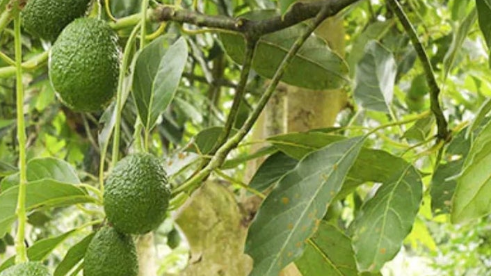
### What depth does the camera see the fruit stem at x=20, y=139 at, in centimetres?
151.9 centimetres

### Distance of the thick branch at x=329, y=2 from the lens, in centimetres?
165.6 centimetres

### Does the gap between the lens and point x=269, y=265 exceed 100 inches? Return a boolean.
false

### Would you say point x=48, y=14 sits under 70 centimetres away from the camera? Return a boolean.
false

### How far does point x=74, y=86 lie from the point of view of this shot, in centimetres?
155.6 centimetres

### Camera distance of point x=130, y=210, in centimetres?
157.3 centimetres

